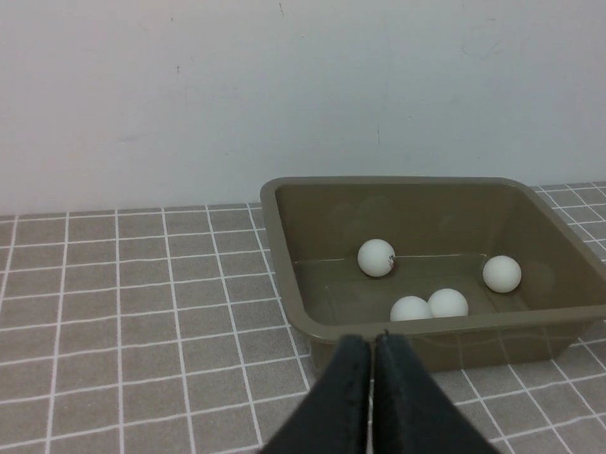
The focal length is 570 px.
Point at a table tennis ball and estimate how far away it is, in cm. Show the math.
Pixel: (501, 268)
Edges: (483, 274), (521, 274)
Span in pixels = 521 − 483 = 38 px
True span ≈ 3.9 cm
Depth = focal length × true span / span in pixels = 570 × 3.9 / 38 = 58.5 cm
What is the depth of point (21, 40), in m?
0.501
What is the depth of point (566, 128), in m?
0.795
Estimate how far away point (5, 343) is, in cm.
46.4
